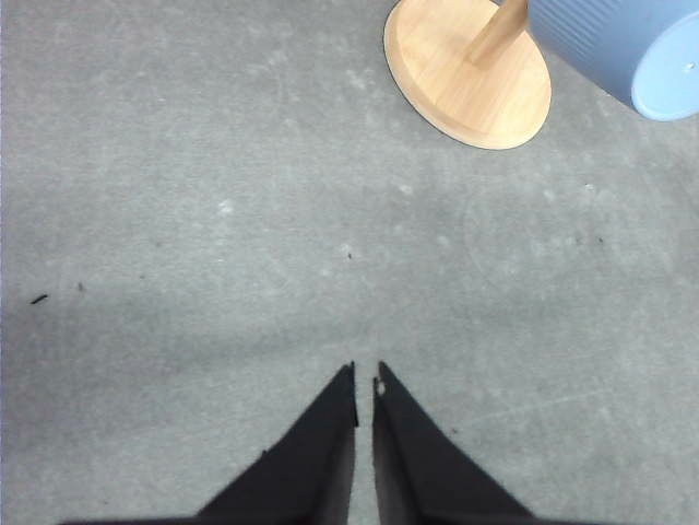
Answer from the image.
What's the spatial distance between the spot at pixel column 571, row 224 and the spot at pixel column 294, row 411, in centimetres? 26.3cm
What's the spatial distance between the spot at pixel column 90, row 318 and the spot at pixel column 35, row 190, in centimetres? 7.4cm
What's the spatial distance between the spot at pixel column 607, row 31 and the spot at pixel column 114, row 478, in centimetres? 31.5cm
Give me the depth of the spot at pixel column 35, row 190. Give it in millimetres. 258mm, roughly.
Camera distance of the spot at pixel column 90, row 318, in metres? The camera is 0.247m from the spot at pixel column 90, row 318.
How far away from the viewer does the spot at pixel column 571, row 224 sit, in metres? The camera is 0.395m from the spot at pixel column 571, row 224.
